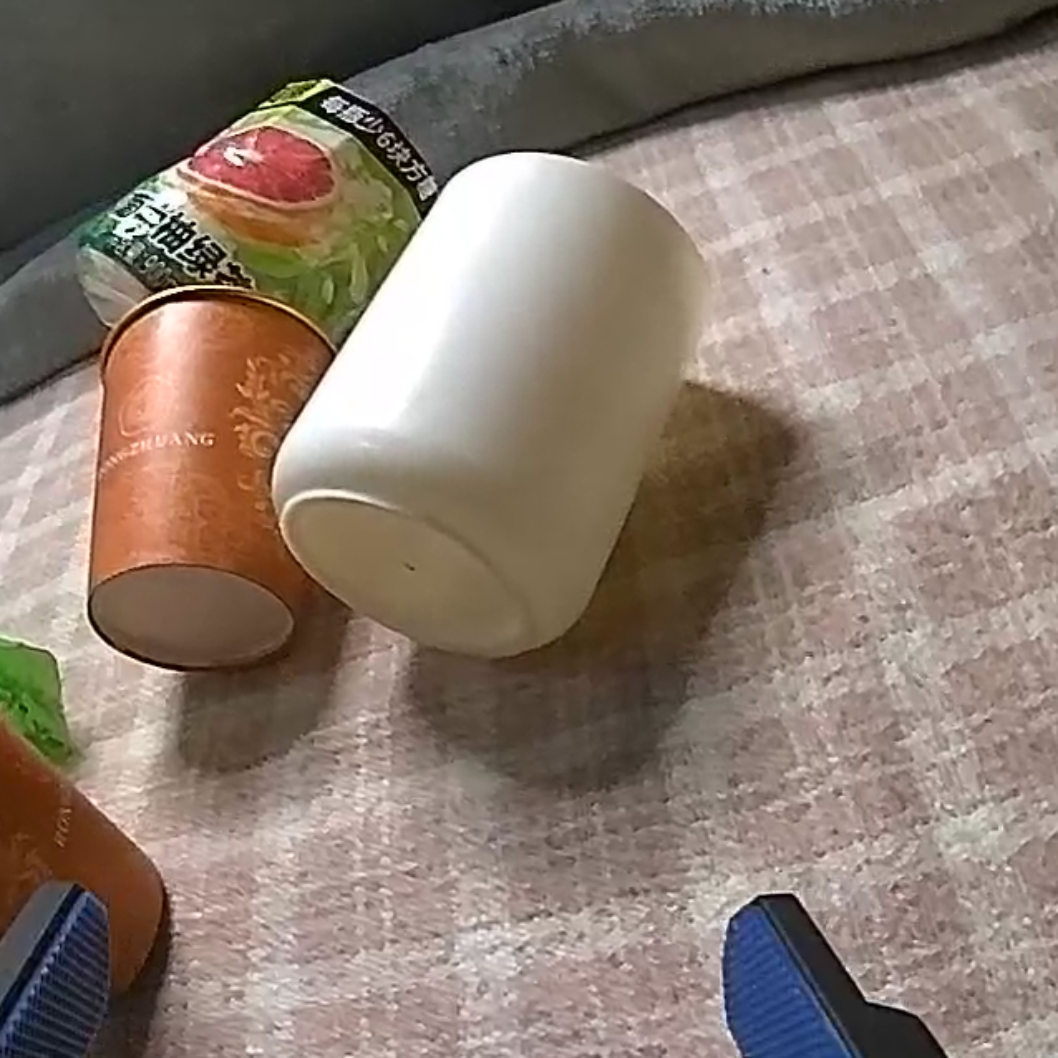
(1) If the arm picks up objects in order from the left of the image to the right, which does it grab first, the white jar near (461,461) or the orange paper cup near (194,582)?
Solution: The orange paper cup.
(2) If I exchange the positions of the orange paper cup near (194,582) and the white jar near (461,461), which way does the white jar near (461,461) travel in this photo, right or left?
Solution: Left.
